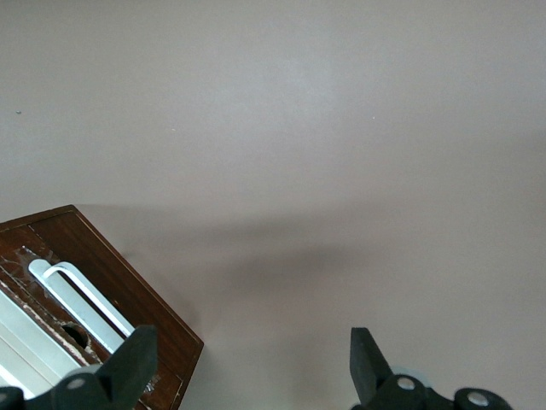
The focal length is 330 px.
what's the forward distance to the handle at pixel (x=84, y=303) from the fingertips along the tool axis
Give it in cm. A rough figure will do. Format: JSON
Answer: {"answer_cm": 27}
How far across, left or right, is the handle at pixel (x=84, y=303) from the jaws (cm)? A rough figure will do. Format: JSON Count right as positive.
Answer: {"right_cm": -24}
